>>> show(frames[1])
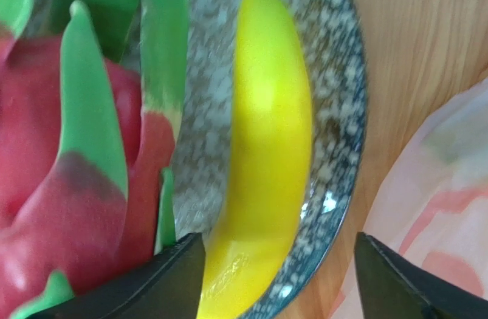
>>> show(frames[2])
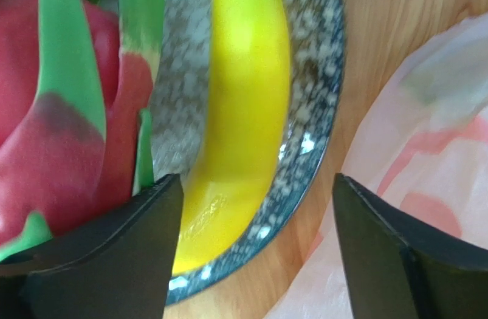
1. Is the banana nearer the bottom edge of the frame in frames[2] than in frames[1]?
No
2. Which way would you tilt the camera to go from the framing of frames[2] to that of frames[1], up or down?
Up
